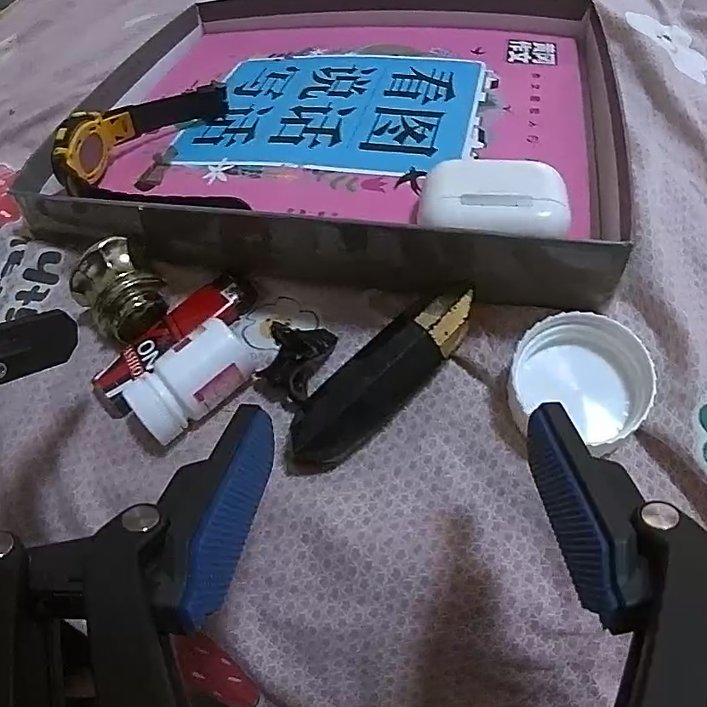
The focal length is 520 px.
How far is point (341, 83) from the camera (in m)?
0.290
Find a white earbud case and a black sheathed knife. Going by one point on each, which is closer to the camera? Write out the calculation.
White earbud case: at (495, 195), depth ~ 19.2 cm
Black sheathed knife: at (384, 373), depth ~ 17.1 cm
Compare the depths: 17.1 < 19.2
Closer to the camera: black sheathed knife
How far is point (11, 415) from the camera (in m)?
0.180
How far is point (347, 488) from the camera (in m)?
0.160
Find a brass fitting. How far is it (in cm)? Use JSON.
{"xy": [121, 293], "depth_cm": 19.1}
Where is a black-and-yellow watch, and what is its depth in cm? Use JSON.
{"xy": [87, 148], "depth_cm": 23.9}
